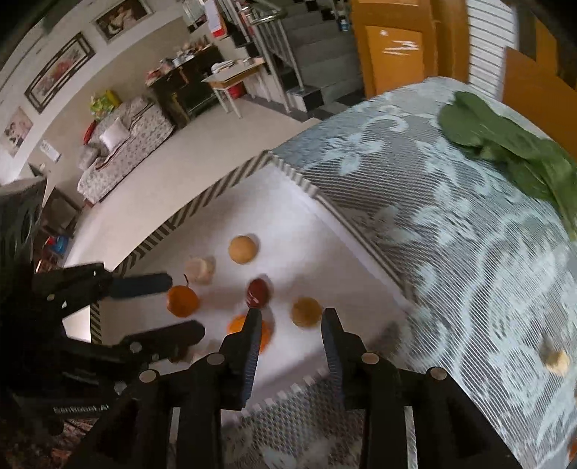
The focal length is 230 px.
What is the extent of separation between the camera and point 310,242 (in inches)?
8.57

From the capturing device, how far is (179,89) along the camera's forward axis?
223.2 cm

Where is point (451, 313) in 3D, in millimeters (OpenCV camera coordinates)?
(135, 62, 146)

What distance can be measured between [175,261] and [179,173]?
188.3 cm

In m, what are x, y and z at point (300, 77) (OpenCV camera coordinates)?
(0.108, -1.400, 1.690)

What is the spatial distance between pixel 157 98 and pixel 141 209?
1614 millimetres

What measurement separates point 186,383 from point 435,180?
0.922 ft

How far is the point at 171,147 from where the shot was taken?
219.1 cm

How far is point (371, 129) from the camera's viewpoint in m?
0.291

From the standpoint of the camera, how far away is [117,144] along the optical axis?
6.970 feet

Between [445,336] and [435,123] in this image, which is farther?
[435,123]

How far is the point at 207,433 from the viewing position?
0.044 meters

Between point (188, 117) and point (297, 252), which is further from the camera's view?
point (188, 117)

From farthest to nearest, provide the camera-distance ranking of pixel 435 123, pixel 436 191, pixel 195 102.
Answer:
pixel 195 102 > pixel 435 123 > pixel 436 191

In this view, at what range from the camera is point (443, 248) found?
0.582 ft

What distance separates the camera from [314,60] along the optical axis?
1.645 meters

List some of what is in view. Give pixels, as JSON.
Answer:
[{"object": "small round fruit", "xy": [556, 359]}, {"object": "lace tablecloth", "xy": [472, 254]}, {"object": "orange", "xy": [183, 300]}]

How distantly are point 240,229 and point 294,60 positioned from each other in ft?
6.467
